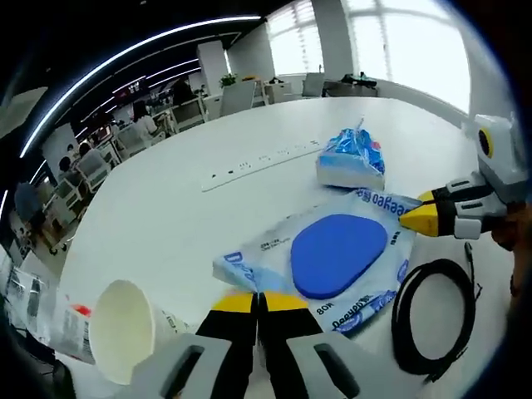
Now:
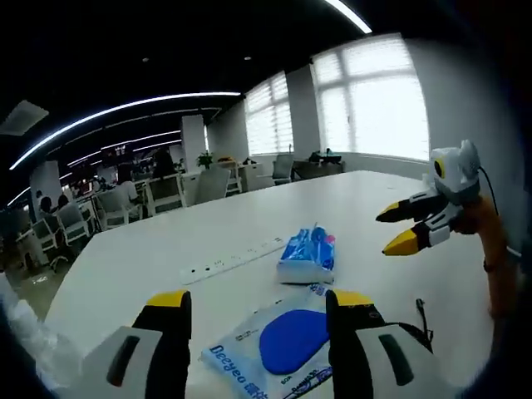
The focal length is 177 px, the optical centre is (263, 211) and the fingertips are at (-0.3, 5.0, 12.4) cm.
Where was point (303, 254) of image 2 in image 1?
[350, 148]
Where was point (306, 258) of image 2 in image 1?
[354, 152]
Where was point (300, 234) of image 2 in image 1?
[341, 135]
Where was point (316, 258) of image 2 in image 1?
[364, 157]
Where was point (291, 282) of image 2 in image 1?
[333, 184]
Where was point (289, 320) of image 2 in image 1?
[331, 226]
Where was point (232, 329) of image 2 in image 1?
[256, 235]
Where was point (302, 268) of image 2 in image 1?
[348, 168]
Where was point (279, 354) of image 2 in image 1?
[317, 271]
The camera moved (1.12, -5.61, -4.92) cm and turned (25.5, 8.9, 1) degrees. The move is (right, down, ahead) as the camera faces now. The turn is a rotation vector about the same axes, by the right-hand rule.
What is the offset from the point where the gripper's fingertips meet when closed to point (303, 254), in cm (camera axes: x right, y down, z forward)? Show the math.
Same point in image 1: (350, 148)
Lens distortion: too large to triangulate
Depth by eye ≈ 28.5 cm
Right of the camera ≈ 6.7 cm
Down from the camera ≈ 7.3 cm
Offset = (right, down, depth) − fingertips = (6.7, 7.3, 28.5) − (-0.3, 5.0, 12.4) = (7.0, 2.3, 16.1) cm
Is that point where the fingertips would close? no
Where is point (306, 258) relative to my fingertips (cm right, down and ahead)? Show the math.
Same point in image 1: (354, 152)
Lens distortion: too large to triangulate
Depth by eye ≈ 28.0 cm
Right of the camera ≈ 7.1 cm
Down from the camera ≈ 7.8 cm
Offset = (right, down, depth) − fingertips = (7.1, 7.8, 28.0) − (-0.3, 5.0, 12.4) = (7.4, 2.8, 15.6) cm
Is that point where the fingertips would close? no
